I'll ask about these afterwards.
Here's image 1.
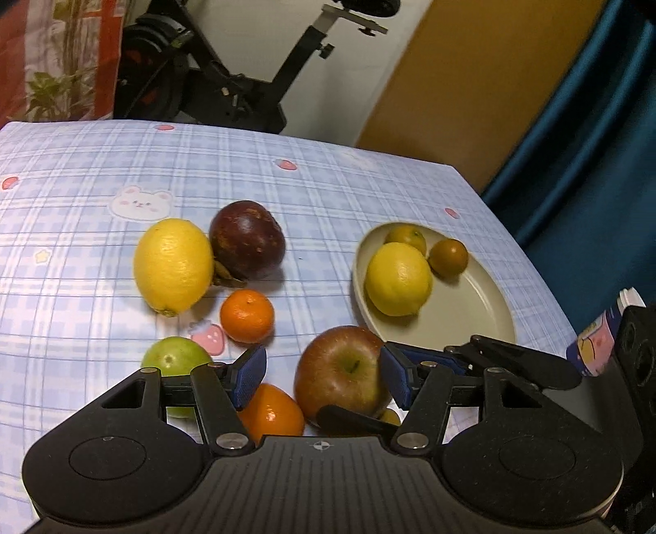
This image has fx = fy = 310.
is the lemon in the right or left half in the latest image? Left
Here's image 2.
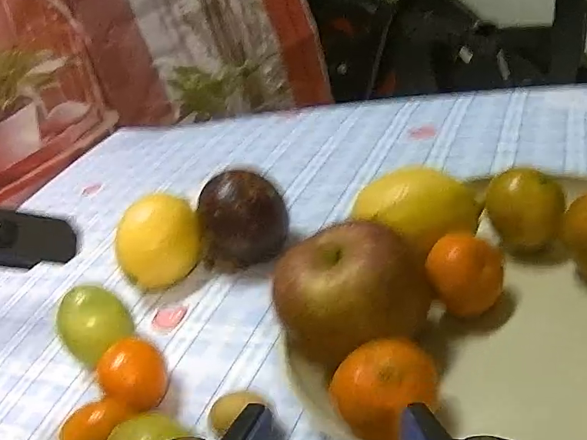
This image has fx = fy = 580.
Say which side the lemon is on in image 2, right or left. Right
